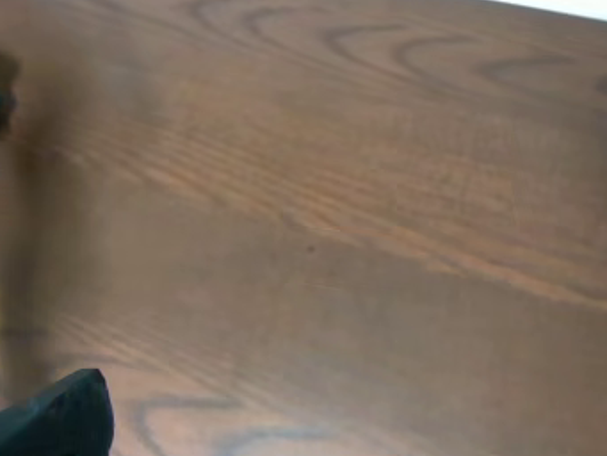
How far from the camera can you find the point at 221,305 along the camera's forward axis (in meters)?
0.608

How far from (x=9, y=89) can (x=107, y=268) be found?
30.8 cm

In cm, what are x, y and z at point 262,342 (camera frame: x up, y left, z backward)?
(-11.2, 3.7, -58.3)

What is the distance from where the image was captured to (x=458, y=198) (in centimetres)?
59.0

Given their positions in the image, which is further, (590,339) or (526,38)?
(526,38)

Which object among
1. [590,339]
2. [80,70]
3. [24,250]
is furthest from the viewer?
[80,70]

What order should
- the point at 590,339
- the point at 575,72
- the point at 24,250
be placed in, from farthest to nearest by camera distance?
the point at 24,250 > the point at 575,72 > the point at 590,339

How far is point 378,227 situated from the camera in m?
0.599

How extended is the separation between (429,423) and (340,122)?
1.108 ft

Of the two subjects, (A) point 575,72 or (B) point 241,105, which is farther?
(B) point 241,105

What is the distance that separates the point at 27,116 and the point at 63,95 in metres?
0.050

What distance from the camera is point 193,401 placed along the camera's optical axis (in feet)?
1.897

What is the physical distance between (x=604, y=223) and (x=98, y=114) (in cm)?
59.9

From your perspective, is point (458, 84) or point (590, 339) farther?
point (458, 84)

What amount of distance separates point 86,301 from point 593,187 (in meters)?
0.542

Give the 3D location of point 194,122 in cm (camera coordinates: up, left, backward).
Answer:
(12.6, 12.6, -70.7)

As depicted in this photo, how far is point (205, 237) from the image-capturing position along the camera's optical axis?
643 mm

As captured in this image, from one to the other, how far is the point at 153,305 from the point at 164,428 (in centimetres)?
12.2

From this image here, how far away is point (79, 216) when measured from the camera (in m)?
0.691

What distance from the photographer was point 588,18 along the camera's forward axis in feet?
2.081

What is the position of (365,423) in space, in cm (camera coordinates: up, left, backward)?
(-17.6, -5.8, -52.9)

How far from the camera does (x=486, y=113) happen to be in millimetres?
619

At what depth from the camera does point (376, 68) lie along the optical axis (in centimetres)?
67.8
